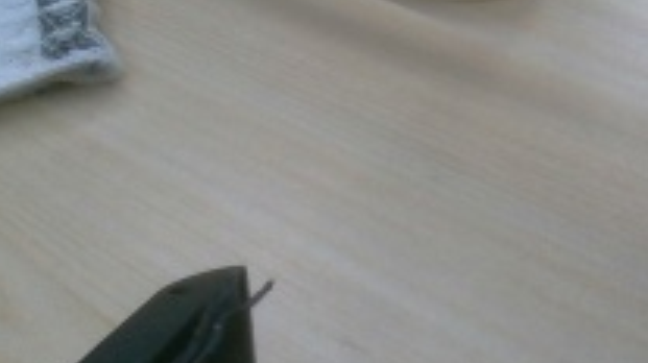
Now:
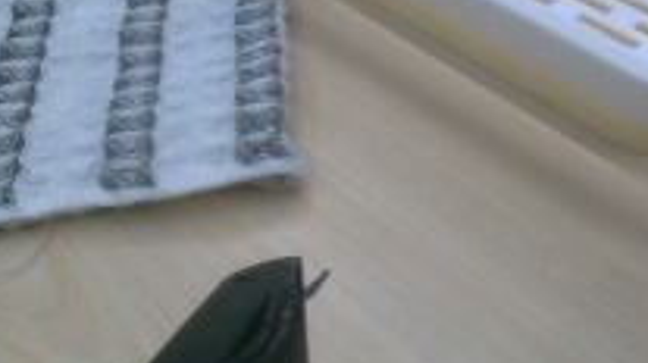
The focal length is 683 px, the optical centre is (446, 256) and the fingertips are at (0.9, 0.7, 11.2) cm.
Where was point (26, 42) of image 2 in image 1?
out of view
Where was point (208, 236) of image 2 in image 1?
[29, 136]
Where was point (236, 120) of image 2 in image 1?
[39, 21]
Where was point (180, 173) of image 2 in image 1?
out of view
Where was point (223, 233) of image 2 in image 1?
[45, 131]
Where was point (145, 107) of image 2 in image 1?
out of view
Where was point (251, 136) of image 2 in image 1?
[56, 32]
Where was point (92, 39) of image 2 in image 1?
out of view
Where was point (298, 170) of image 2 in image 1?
[109, 58]
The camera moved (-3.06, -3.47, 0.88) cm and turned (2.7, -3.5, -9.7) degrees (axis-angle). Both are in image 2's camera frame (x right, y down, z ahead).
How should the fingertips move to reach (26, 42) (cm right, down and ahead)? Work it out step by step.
Same point in image 1: out of view, so can't triangulate
Estimated depth ≈ 20.3 cm
Right of the camera = (x − centre x) × depth ÷ focal length = (26 − 446) × 20.3 ÷ 683 = -12.5 cm
Down from the camera = (y − centre y) × depth ÷ focal length = (42 − 256) × 20.3 ÷ 683 = -6.4 cm
Offset = (right, down, depth) − fingertips = (-12.5, -6.4, 20.3) − (0.9, 0.7, 11.2) = (-13.4, -7.1, 9.1) cm
Between the fingers? no
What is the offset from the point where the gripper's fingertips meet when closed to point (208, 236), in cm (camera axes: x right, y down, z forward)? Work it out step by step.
Same point in image 1: (29, 136)
Lens distortion: small
With the camera's turn undone = (29, 136) rotated by (-2.7, 3.5, 9.7) degrees = (110, 110)
Disparity in y = 110 − 236 = -126 px
Pixels from centre = 110 − 256 = -146 px
Depth = (focal length × move down − pixels from centre × move ahead) ÷ disparity = (683 × (-3.47) − (-146) × 0.88) ÷ (-126) = (-2370.01 − (-128.48)) ÷ (-126) = -2241.53 ÷ (-126) = 17.8 cm
Right of the camera = (x − centre x) × depth ÷ focal length = (208 − 446) × 17.8 ÷ 683 = -6.2 cm
Down from the camera = (y − centre y) × depth ÷ focal length = (236 − 256) × 17.8 ÷ 683 = -0.5 cm
Offset = (right, down, depth) − fingertips = (-6.2, -0.5, 17.8) − (0.9, 0.7, 11.2) = (-7.1, -1.2, 6.6) cm
Between the fingers? no
